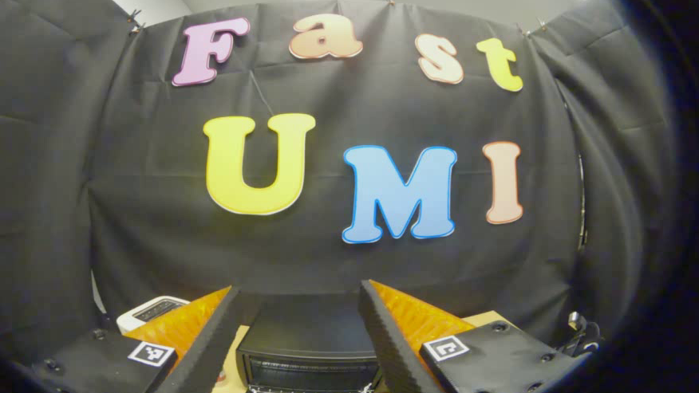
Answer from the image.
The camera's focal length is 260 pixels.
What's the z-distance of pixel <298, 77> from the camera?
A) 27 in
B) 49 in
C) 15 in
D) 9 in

A)

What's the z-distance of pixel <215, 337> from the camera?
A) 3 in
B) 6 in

A)

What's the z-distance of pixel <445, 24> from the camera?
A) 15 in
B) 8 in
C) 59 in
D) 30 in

D)

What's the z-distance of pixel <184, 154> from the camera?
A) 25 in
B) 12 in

A)

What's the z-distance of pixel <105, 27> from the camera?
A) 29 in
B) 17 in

B)

